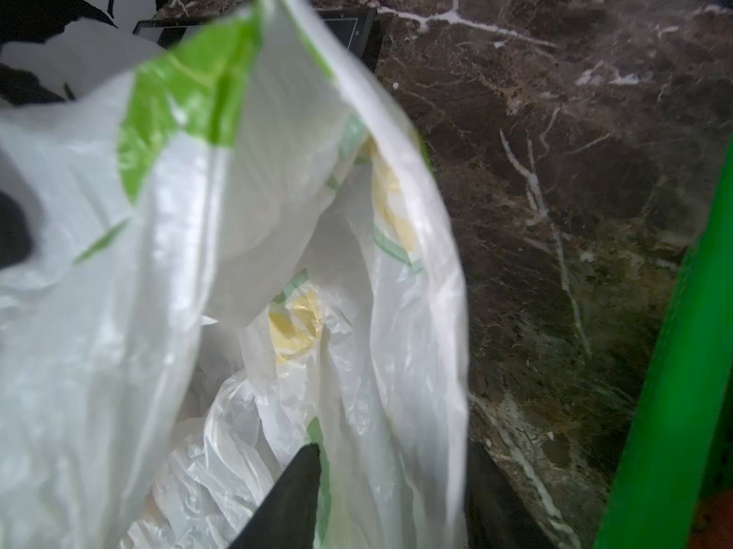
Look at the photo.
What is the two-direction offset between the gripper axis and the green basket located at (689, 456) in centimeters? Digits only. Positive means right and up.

[8.6, 0.3]

